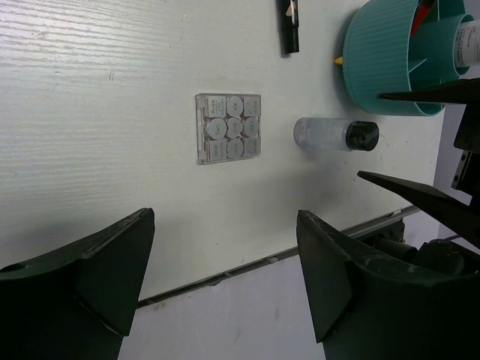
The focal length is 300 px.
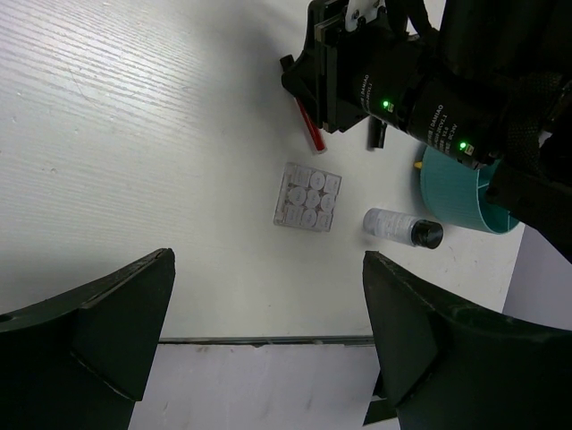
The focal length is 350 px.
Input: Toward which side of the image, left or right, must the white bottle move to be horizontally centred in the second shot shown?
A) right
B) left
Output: B
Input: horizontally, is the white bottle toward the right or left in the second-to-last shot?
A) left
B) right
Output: B
